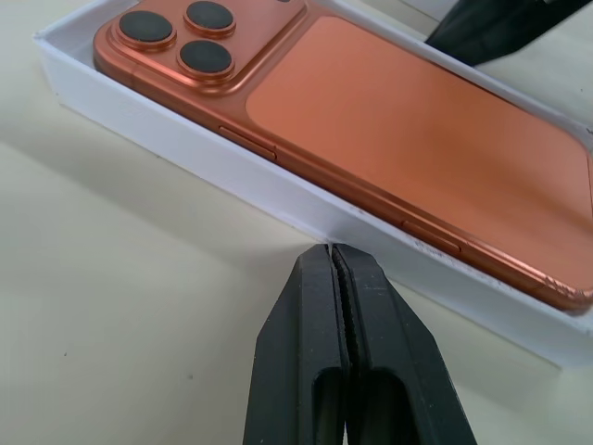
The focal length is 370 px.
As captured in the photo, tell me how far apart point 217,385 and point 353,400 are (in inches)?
1.31

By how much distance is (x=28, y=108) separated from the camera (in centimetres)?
10.5

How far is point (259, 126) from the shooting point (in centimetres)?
9.5

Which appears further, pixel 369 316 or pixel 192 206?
pixel 192 206

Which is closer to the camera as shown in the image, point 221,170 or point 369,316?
point 369,316

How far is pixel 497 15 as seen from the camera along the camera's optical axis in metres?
0.136

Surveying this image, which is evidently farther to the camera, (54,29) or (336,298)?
(54,29)

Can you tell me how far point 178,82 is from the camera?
0.096 m

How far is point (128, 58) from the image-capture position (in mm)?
95

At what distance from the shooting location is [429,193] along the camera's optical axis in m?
0.096

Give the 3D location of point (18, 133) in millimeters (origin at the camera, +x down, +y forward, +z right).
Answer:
(-25, 100, -77)

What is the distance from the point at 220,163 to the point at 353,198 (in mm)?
36

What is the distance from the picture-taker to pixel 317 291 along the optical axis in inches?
2.83

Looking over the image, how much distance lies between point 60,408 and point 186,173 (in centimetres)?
6.3

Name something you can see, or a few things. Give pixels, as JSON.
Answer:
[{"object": "phone", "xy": [408, 130]}]

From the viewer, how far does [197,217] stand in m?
0.100

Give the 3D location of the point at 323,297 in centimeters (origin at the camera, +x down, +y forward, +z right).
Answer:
(1.4, 7.0, 0.5)
